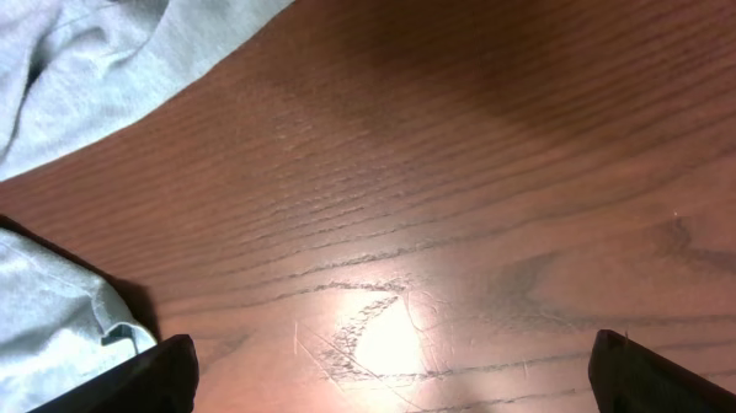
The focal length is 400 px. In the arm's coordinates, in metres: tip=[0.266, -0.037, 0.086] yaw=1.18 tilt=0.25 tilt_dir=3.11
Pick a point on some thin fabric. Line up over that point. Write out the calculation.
Thin fabric: pixel (102, 55)
Going straight down, the gripper lands at: (409, 251)
Gap right in the picture ≈ -0.144 m
Gap up in the picture ≈ 0.091 m
Picture right, in the arm's axes = (cos(yaw), sin(yaw)) = (cos(1.18), sin(1.18)) = (0.381, 0.925)
Picture up, in the arm's axes = (-sin(yaw), cos(yaw)) = (-0.925, 0.381)
Move = gap right · picture right + gap up · picture up = -0.144 · (0.381, 0.925) + 0.091 · (-0.925, 0.381) = (-0.139, -0.099) m
New position = tip + move = (0.266, -0.037) + (-0.139, -0.099) = (0.127, -0.136) m
Length of the move = √((-0.139)² + (-0.099)²) = 0.171 m
Lined up before the move (within 0.02 m)? 0.171 ≥ 0.02, so no
